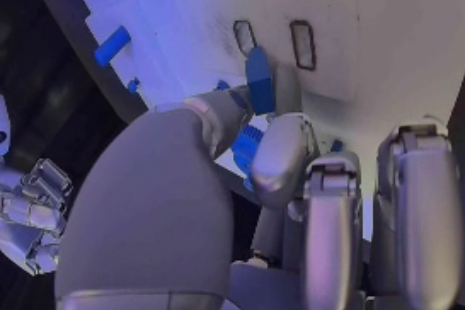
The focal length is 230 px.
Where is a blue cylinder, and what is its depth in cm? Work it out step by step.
Pixel: (120, 38)
Endpoints: (97, 62), (126, 33)
Size in pixels = sqrt((126 - 97)**2 + (62 - 33)**2) = 41 px
True size ~ 3.6 cm
Depth = focal length * true size / size in pixels = 230 * 3.6 / 41 = 20.2 cm
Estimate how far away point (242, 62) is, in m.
0.15
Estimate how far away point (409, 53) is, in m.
0.09
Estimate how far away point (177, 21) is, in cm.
17.0
